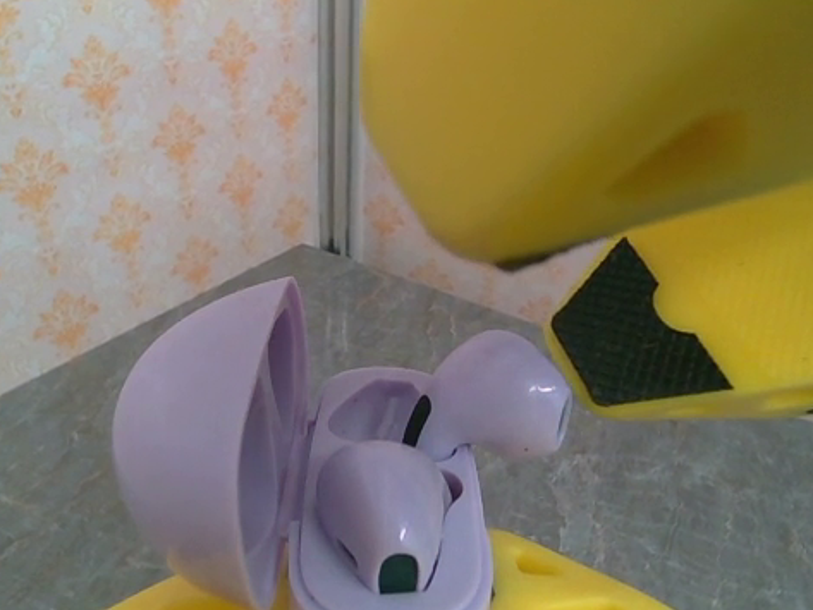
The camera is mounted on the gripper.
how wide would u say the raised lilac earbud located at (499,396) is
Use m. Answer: approx. 0.016 m
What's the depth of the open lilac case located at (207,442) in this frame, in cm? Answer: approx. 5.8 cm
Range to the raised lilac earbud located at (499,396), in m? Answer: approx. 0.075 m
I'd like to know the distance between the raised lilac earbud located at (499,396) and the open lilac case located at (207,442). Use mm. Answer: approx. 33 mm
